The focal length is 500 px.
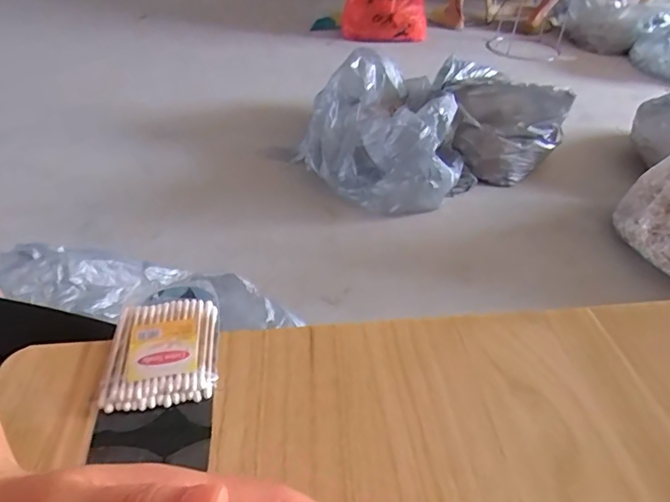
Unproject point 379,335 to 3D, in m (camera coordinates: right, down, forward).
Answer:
(0.029, 0.056, 0.329)

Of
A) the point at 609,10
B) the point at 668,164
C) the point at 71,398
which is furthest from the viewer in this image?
the point at 609,10

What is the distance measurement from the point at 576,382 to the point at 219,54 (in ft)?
7.359

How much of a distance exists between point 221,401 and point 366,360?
0.092 metres

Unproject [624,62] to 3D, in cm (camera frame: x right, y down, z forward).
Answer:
(124.3, -80.9, 213.5)

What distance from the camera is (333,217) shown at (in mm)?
1327

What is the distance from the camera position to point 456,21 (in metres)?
2.402

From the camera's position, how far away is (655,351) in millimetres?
327

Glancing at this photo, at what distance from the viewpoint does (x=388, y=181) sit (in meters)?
1.277

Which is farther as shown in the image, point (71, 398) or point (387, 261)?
point (387, 261)

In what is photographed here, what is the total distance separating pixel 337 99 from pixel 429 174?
38.2cm

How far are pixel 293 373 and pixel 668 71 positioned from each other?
226.1 cm

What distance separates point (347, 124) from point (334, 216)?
28.2cm

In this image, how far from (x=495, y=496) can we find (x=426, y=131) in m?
1.051

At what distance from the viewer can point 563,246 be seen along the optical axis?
1.227m

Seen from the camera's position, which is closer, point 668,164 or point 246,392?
point 246,392

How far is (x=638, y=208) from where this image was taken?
120.9cm

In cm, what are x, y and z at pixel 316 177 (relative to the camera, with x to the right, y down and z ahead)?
(-5.2, -20.9, 142.1)

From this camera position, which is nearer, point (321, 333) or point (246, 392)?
point (246, 392)

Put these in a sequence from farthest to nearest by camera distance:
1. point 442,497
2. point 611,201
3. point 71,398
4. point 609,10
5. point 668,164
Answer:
1. point 609,10
2. point 611,201
3. point 668,164
4. point 71,398
5. point 442,497

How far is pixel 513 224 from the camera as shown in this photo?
51.71 inches

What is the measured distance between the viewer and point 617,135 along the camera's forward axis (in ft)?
5.314

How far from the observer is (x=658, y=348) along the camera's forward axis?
0.330m
